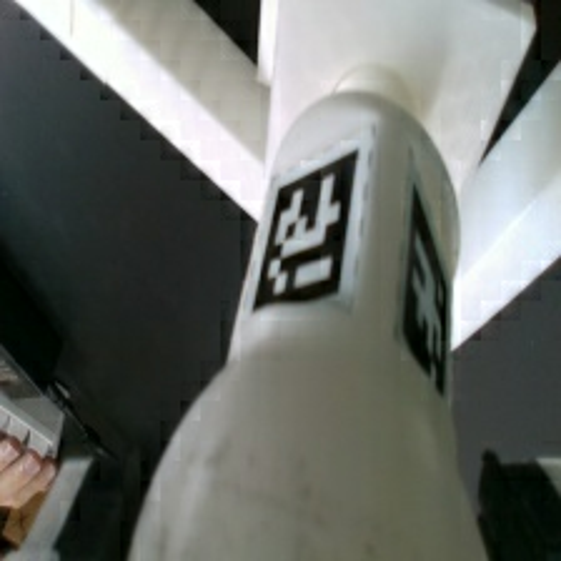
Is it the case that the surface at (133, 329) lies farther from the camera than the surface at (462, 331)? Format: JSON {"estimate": true}
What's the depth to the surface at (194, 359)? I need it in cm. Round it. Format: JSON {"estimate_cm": 32}
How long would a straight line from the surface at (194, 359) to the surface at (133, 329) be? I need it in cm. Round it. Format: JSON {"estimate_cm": 5}
